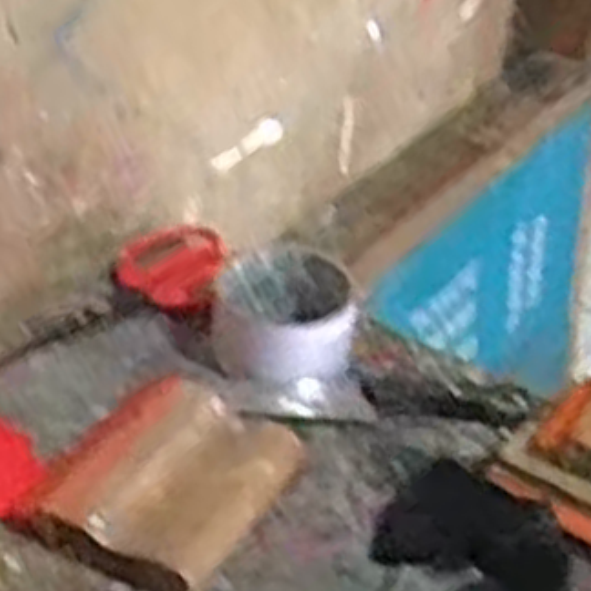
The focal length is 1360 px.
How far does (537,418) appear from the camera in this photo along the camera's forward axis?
74.0 cm

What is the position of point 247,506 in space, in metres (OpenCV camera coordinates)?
(-0.025, 0.107, 0.691)

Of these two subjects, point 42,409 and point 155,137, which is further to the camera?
point 155,137

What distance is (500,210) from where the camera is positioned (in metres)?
1.196

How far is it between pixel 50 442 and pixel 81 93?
0.695ft

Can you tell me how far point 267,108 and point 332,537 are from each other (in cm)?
39.5

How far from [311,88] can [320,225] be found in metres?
0.118

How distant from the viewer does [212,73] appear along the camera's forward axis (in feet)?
2.999

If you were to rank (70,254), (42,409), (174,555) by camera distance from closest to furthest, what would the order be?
(174,555) → (42,409) → (70,254)

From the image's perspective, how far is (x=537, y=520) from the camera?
2.237 feet

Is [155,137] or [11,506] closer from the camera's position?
[11,506]

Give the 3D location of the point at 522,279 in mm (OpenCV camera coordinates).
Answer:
(219, -15, 1303)

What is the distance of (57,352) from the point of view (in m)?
0.796

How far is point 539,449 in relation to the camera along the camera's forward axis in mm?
719

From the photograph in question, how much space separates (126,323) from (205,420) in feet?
0.408

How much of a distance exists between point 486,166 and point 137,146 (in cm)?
36.2

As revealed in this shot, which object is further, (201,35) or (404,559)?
(201,35)

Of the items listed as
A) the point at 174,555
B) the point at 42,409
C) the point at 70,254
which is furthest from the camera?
the point at 70,254

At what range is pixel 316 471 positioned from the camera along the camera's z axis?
2.379 feet

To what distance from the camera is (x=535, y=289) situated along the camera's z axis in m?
1.326

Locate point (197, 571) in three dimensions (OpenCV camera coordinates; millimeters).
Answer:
(-47, 135, 662)

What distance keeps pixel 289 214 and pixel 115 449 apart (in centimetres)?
38.1

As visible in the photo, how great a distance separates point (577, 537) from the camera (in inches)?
27.02
